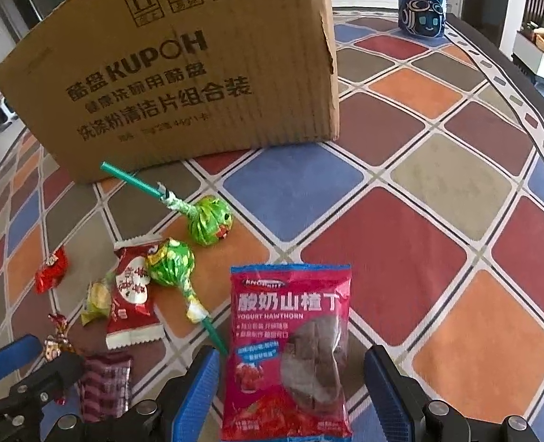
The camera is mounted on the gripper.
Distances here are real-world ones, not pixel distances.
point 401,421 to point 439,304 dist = 7.3 centimetres
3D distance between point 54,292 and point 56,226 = 7.5 centimetres
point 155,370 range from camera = 12.8 centimetres
